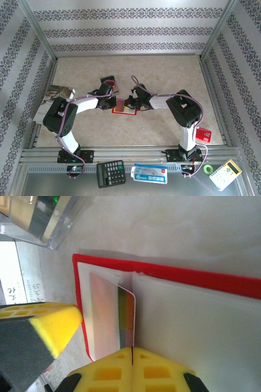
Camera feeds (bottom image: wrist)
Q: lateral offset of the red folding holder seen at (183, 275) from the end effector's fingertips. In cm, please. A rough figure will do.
Roughly 2 cm to the right for the red folding holder seen at (183, 275).
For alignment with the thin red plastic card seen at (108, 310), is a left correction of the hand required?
Yes
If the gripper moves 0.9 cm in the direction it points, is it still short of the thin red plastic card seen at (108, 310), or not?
Yes
